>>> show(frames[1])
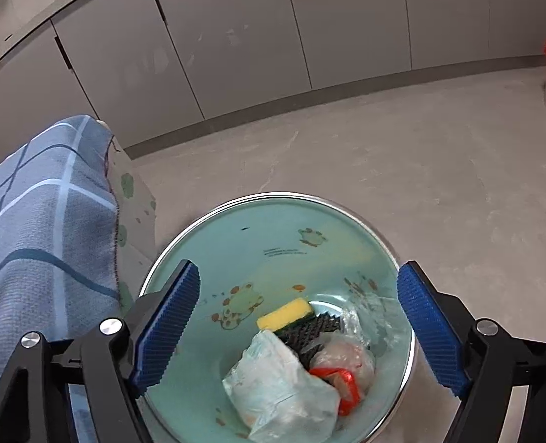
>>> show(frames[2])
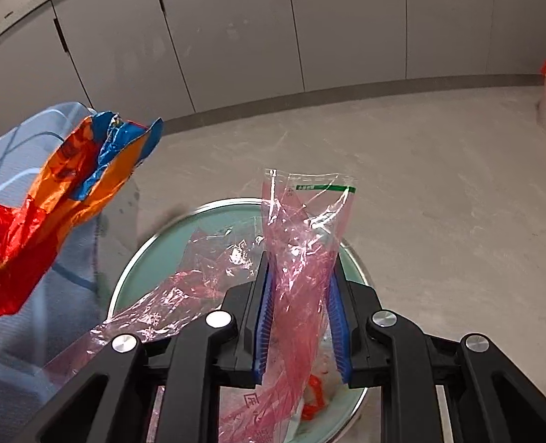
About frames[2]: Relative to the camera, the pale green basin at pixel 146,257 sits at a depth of 26 cm.
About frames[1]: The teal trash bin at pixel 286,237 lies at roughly 30 cm from the camera.
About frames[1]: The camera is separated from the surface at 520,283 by 50 cm.
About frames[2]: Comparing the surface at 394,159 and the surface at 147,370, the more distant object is the surface at 394,159.
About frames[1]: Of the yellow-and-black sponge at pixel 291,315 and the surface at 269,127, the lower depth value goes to the yellow-and-black sponge at pixel 291,315.
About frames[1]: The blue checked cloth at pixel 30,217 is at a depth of 21 cm.
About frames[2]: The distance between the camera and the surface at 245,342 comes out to 8 cm.
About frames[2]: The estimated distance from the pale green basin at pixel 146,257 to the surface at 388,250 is 58 cm.
